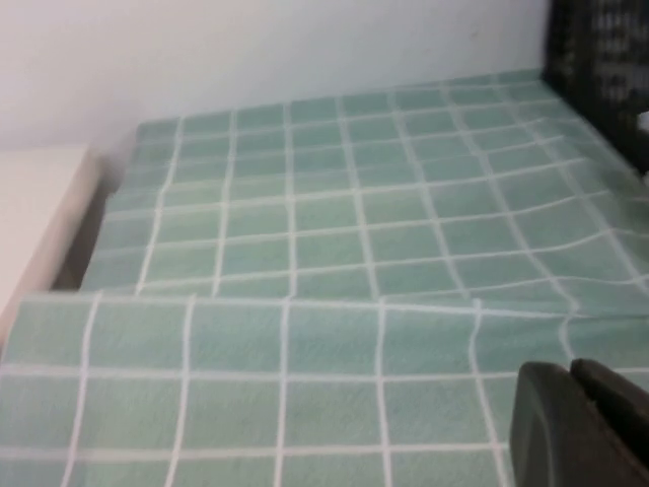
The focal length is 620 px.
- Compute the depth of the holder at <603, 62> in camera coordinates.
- 47.8 cm
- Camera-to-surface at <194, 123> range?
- 58.1 cm
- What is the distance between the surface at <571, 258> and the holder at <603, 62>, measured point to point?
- 19.5 cm
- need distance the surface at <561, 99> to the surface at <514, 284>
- 27.1 cm
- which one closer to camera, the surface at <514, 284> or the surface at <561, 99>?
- The surface at <514, 284>
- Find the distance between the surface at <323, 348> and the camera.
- 31.7 cm
